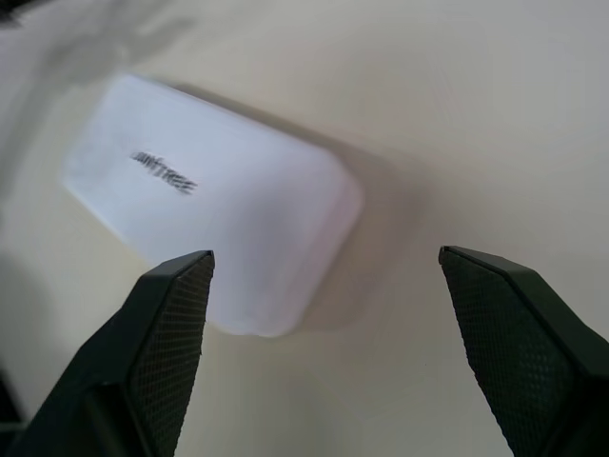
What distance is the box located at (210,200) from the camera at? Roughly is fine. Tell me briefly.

I'd estimate 16 cm.

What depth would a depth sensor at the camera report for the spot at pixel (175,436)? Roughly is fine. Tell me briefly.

Close to 7 cm.

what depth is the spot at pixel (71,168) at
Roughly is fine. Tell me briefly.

Roughly 22 cm.

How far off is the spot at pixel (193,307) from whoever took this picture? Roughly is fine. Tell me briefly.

The depth is 8 cm.

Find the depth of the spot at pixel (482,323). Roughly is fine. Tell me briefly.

Approximately 8 cm.

